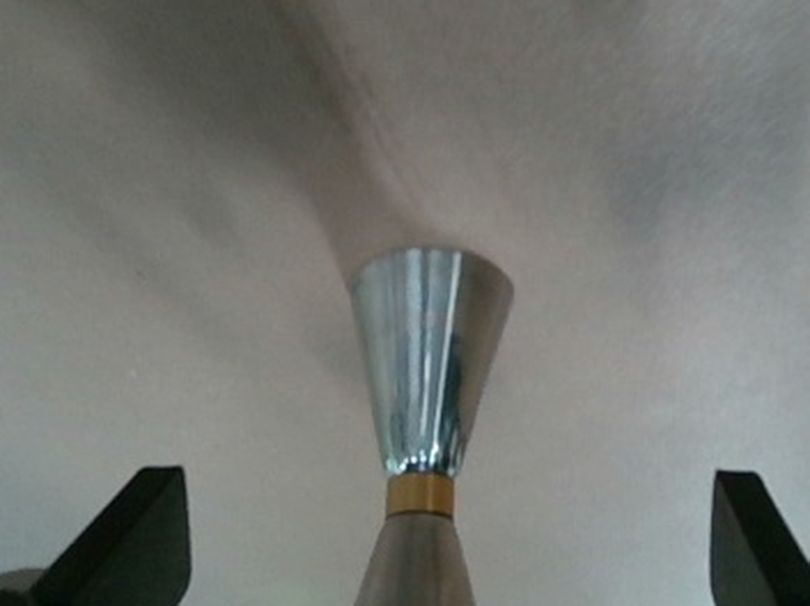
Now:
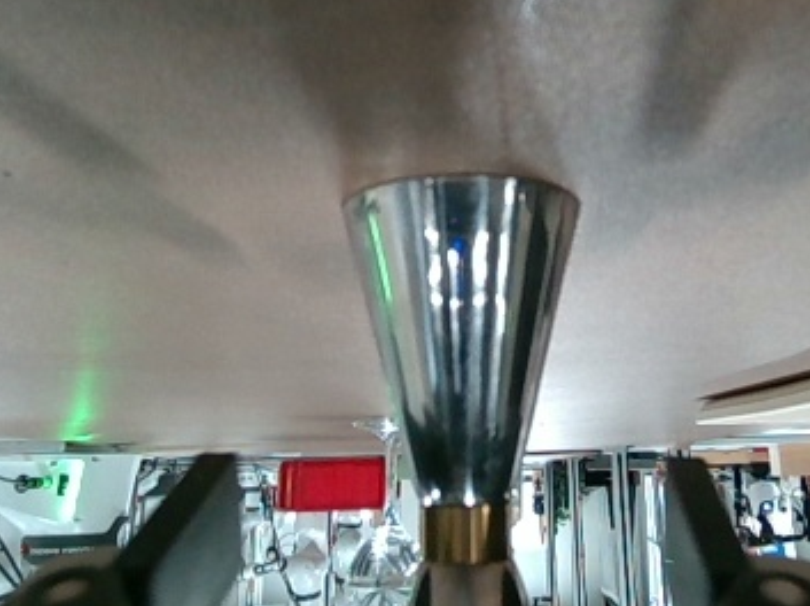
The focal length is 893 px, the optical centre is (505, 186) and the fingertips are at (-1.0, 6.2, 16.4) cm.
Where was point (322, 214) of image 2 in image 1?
[343, 308]
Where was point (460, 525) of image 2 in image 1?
[410, 487]
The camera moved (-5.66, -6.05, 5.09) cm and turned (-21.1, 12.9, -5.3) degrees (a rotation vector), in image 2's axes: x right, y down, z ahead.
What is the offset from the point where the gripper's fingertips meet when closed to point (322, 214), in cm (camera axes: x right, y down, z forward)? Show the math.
Same point in image 1: (343, 308)
Lens distortion: small
Corrected for the turn = (343, 308) rotated by (21.1, -12.9, 5.3) degrees = (119, -57)
Disparity in y = -57 - 214 = -271 px
Pixels from centre = -57 - 186 = -243 px
Depth = (focal length * move down - pixels from centre * move ahead) / disparity = (893 * (-6.05) - (-243) * 5.09) / (-271) = (-5402.65 - (-1236.87)) / (-271) = -4165.78 / (-271) = 15.4 cm
Right of the camera = (x - centre x) * depth / focal length = (322 - 505) * 15.4 / 893 = -3.2 cm
Down from the camera = (y - centre y) * depth / focal length = (214 - 186) * 15.4 / 893 = 0.5 cm
From the fingertips = (right, down, depth) - fingertips = (-3.2, 0.5, 15.4) - (-1.0, 6.2, 16.4) = (-2.2, -5.7, -1.0) cm
Would closing now pinch that exact spot? no
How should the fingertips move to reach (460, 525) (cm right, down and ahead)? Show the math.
Same point in image 1: (410, 487)
Lens distortion: small
Corrected for the turn = (410, 487) rotated by (21.1, -12.9, 5.3) degrees = (194, 134)
Disparity in y = 134 - 525 = -391 px
Pixels from centre = 134 - 186 = -52 px
Depth = (focal length * move down - pixels from centre * move ahead) / disparity = (893 * (-6.05) - (-52) * 5.09) / (-391) = (-5402.65 - (-264.68)) / (-391) = -5137.97 / (-391) = 13.1 cm
Right of the camera = (x - centre x) * depth / focal length = (460 - 505) * 13.1 / 893 = -0.7 cm
Down from the camera = (y - centre y) * depth / focal length = (525 - 186) * 13.1 / 893 = 5.0 cm
From the fingertips = (right, down, depth) - fingertips = (-0.7, 5.0, 13.1) - (-1.0, 6.2, 16.4) = (0.3, -1.2, -3.3) cm
Would closing now pinch that exact spot? maybe
